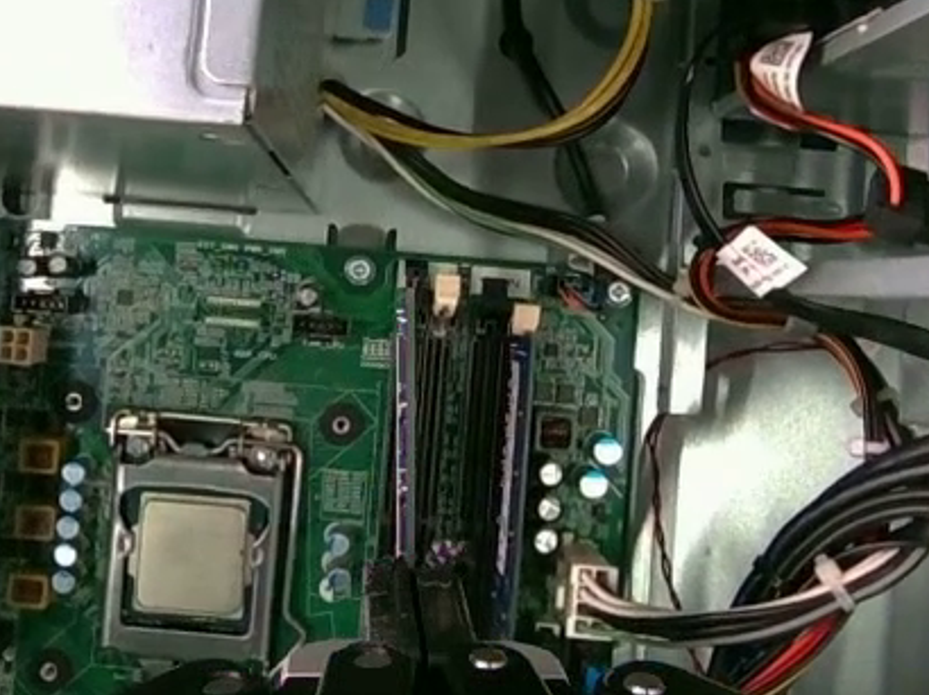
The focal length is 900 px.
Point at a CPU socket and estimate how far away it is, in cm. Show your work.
Location: (207, 503)
Edges: (113, 534), (289, 540)
Span in the image = √((289 - 113)² + (540 - 534)²) = 176 px
Physical span ≈ 4.8 cm
Distance from the camera = focal length × physical span / span in the image = 900 × 4.8 / 176 = 24.5 cm
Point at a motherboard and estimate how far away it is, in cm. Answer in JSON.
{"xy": [84, 460], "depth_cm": 25.1}
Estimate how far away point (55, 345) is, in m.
0.254
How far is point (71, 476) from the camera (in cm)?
24.4
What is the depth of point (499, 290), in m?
0.248
